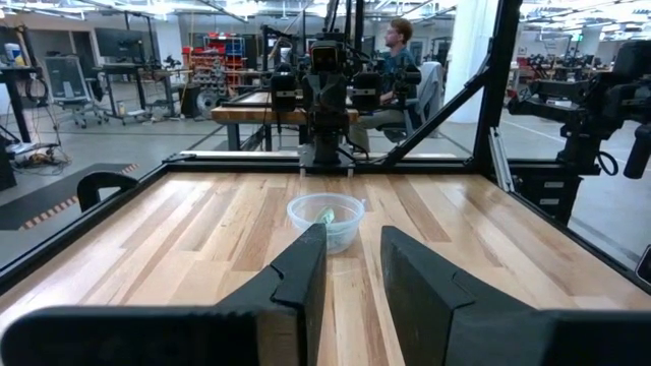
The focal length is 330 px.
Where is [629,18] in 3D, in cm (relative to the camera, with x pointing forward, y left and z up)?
(386.3, -355.4, 197.9)

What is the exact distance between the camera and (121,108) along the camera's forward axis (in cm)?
439.4

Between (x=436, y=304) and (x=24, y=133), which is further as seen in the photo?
(x=24, y=133)

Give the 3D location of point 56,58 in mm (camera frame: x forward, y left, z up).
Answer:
(3625, 3025, 1423)

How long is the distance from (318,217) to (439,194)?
0.29 metres

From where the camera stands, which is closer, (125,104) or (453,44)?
(453,44)

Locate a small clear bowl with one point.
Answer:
[326, 220]

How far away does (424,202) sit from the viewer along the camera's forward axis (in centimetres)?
61.5

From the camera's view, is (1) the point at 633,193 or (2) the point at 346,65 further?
(1) the point at 633,193

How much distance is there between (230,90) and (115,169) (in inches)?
70.23

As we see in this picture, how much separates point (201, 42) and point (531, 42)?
4326mm

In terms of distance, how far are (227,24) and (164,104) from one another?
4.432 ft

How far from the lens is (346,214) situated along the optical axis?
0.49 m

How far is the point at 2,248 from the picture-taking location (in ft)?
6.04

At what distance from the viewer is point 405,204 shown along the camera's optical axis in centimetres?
60.9

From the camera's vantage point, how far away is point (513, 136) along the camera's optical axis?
3545mm

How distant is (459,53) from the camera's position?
3.95 m

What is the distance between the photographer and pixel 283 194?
64.4 centimetres
